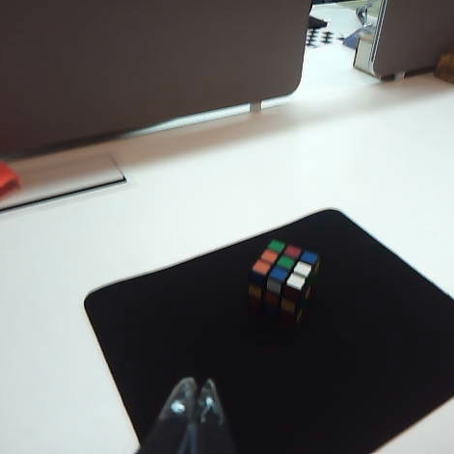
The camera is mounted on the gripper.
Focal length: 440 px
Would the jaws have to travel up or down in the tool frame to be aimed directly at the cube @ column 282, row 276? Shift down.
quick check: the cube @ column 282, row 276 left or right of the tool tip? I'd say right.
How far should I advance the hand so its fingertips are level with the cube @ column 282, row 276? Looks like 29.3 cm.
